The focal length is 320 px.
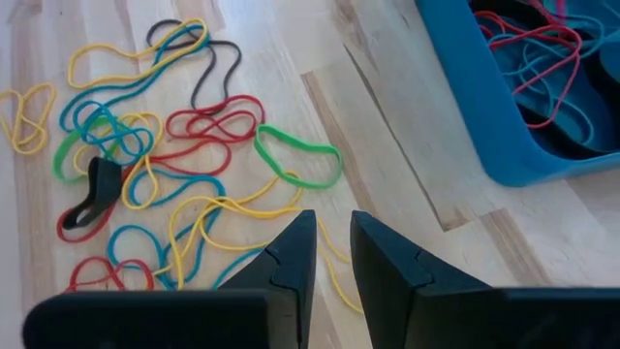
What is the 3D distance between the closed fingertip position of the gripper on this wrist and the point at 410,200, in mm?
120

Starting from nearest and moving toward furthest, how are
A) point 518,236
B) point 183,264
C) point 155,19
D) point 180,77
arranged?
point 518,236 → point 183,264 → point 180,77 → point 155,19

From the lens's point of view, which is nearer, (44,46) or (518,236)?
(518,236)

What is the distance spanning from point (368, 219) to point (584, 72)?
9.18 inches

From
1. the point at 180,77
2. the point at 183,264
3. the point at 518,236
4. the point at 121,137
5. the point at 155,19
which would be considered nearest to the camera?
the point at 518,236

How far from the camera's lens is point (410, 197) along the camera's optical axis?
214 mm

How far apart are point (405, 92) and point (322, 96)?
64 millimetres

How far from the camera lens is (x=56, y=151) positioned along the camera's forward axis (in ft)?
0.862

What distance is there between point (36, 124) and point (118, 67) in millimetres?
86

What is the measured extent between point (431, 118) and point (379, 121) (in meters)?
0.038

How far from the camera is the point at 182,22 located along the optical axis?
0.972 ft

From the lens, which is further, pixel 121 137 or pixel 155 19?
pixel 155 19

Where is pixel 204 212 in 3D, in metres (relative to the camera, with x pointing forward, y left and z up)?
(0.223, 0.073, -0.028)

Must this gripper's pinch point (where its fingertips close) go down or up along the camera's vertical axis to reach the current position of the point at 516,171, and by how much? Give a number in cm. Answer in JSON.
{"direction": "up", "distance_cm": 2.0}

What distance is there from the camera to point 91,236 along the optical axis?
23.4cm

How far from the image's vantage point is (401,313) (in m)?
0.066

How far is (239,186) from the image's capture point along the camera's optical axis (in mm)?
233

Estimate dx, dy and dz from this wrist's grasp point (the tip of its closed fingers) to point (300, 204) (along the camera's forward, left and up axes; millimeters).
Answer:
(113, 16, -3)

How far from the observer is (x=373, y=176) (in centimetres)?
22.2

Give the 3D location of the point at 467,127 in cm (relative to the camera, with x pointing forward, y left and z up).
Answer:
(22.4, -11.3, 3.3)

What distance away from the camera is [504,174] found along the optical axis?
0.193 meters

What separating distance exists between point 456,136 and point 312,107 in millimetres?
108

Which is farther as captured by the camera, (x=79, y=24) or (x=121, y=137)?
(x=79, y=24)

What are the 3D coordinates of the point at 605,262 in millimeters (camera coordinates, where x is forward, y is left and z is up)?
(186, -177, -53)

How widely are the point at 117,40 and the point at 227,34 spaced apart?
11.0 cm

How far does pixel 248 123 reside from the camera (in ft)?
0.819

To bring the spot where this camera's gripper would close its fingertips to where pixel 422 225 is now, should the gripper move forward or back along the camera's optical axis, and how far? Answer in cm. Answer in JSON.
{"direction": "forward", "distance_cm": 9.8}
